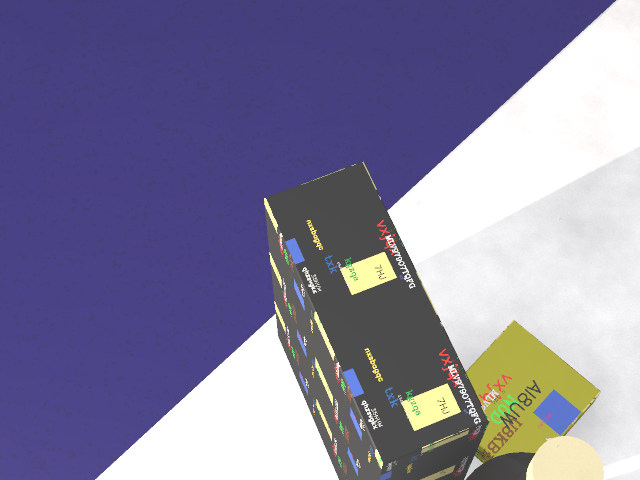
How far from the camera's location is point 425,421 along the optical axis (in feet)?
1.990

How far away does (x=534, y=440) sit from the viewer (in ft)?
2.613

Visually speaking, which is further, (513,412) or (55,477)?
(55,477)

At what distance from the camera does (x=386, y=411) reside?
609mm

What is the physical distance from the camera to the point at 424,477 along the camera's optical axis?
0.666 metres

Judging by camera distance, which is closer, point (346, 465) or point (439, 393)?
point (439, 393)

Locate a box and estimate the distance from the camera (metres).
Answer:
[367,336], 0.625 metres

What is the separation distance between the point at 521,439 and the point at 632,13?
14.64 inches

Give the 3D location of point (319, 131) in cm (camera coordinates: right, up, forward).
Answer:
(-0.1, 14.9, 168.5)

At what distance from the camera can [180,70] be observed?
5.665ft

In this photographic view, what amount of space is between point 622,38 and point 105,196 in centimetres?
87.0

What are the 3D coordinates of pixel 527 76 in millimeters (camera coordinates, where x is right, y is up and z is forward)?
(292, 230, 1720)

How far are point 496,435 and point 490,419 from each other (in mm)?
11

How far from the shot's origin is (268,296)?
158.4 cm

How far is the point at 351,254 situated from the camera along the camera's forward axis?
644 millimetres

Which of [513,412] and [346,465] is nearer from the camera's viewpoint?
[346,465]

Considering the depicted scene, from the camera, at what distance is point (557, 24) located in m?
1.756

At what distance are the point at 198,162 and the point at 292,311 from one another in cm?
96.7
